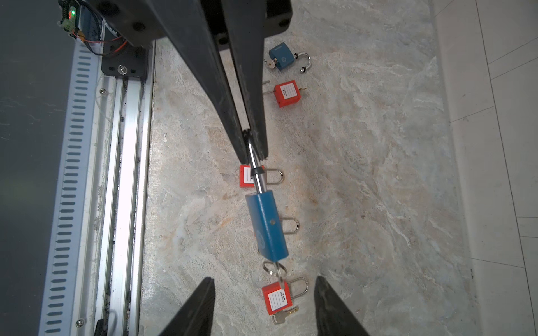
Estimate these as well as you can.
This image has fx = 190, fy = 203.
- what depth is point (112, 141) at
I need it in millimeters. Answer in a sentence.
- The camera sees point (112, 141) at a depth of 335 mm.
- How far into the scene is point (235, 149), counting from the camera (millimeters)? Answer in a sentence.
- The estimated depth of point (235, 149) from the camera is 101 mm.
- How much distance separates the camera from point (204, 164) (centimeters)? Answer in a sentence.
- The depth of point (204, 164) is 36.1 cm.
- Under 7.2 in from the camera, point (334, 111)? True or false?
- false
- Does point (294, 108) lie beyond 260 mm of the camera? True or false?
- true
